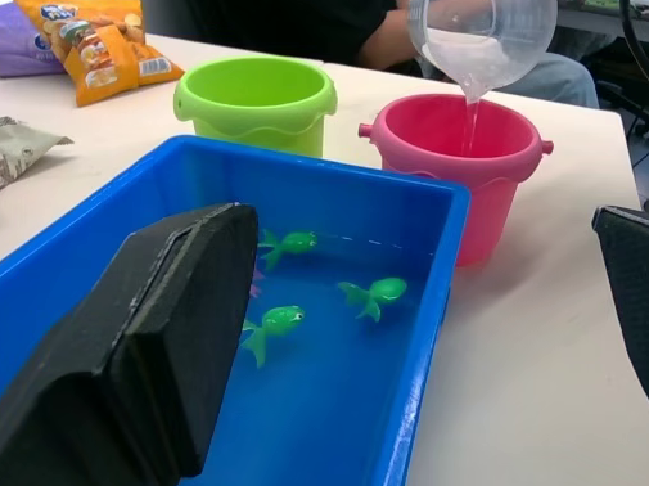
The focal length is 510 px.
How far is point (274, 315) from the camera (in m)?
0.274
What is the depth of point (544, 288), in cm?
34.8
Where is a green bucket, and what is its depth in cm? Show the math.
Position in the image: (252, 113)
Edges: (177, 84), (331, 114)
Span in pixels = √((331 − 177)² + (114 − 84)²) = 157 px
Actual span ≈ 10.8 cm
Depth = focal length × actual span / span in pixels = 510 × 10.8 / 157 = 35.1 cm
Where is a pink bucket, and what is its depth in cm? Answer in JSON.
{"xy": [418, 131], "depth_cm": 37.9}
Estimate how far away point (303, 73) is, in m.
0.408
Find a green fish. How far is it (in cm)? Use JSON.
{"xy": [383, 292], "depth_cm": 29.9}
